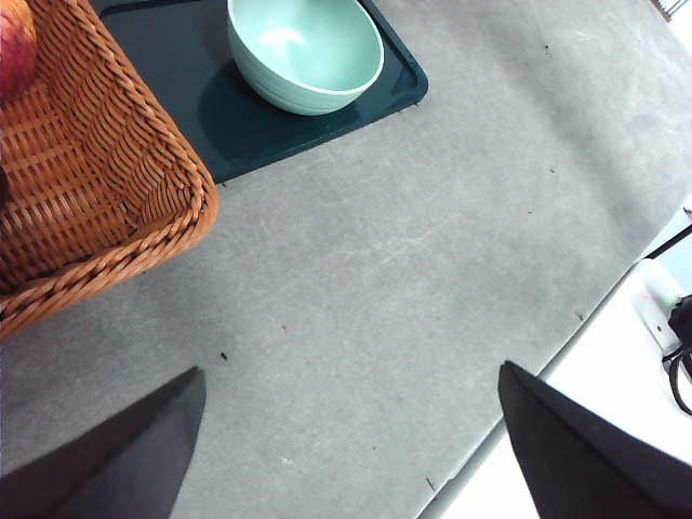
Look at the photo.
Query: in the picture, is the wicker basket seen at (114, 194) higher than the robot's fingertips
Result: Yes.
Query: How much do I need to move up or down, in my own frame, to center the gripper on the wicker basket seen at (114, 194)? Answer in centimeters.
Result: 0.3 cm up.
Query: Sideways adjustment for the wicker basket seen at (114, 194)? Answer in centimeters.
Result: 14.8 cm left.
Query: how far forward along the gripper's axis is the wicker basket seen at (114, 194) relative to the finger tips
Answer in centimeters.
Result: Around 19.3 cm.
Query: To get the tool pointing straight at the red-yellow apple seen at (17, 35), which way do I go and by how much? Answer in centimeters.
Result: 17.6 cm left, then 9.2 cm up.
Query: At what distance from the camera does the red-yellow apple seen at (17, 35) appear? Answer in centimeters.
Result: Around 25.4 cm.
